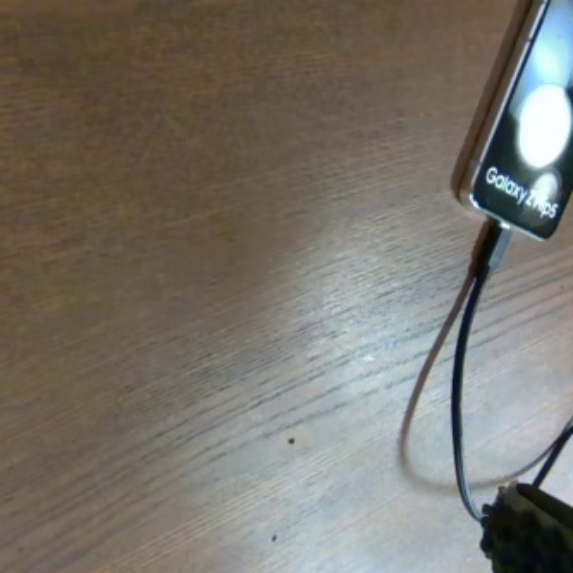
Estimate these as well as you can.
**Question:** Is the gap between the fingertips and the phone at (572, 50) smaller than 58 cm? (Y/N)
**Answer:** Y

